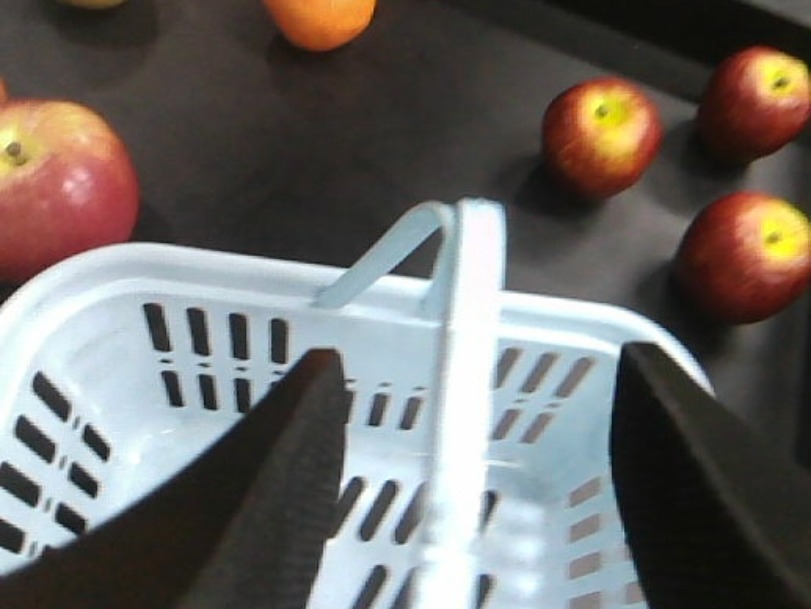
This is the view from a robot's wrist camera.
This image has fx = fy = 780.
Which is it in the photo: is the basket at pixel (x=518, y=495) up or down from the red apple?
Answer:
Down.
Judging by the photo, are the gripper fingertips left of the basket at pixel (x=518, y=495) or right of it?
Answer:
Left.
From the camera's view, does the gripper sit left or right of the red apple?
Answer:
Left.
